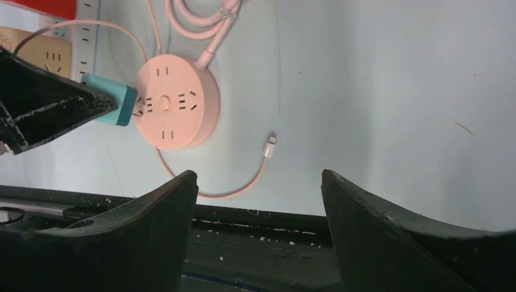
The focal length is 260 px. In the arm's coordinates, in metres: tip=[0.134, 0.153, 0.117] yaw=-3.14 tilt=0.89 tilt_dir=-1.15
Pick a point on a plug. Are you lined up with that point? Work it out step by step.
Plug: at (126, 107)
Spot straight below the gripper: (311, 155)
Error right in the picture ≈ -0.165 m
Error up in the picture ≈ 0.045 m
Picture right, in the arm's axes = (cos(yaw), sin(yaw)) = (cos(-3.14), sin(-3.14)) = (-1.000, -0.002)
Picture up, in the arm's axes = (-sin(yaw), cos(yaw)) = (0.002, -1.000)
Move = error right × picture right + error up × picture up = -0.165 × (-1.000, -0.002) + 0.045 × (0.002, -1.000) = (0.165, -0.045) m
Target = tip + move = (0.134, 0.153) + (0.165, -0.045) = (0.299, 0.108) m
Distance to move = √(0.165² + (-0.045)²) = 0.171 m
Lined up (within 0.02 m)? 0.171 ≥ 0.02, so no
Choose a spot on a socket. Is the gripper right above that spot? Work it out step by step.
Socket: at (176, 109)
Spot straight below the gripper: (311, 155)
Error right in the picture ≈ -0.131 m
Error up in the picture ≈ 0.043 m
Picture right, in the arm's axes = (cos(yaw), sin(yaw)) = (cos(-3.14), sin(-3.14)) = (-1.000, -0.002)
Picture up, in the arm's axes = (-sin(yaw), cos(yaw)) = (0.002, -1.000)
Move = error right × picture right + error up × picture up = -0.131 × (-1.000, -0.002) + 0.043 × (0.002, -1.000) = (0.131, -0.043) m
Target = tip + move = (0.134, 0.153) + (0.131, -0.043) = (0.265, 0.110) m
Distance to move = √(0.131² + (-0.043)²) = 0.138 m
Lined up (within 0.02 m)? 0.138 ≥ 0.02, so no
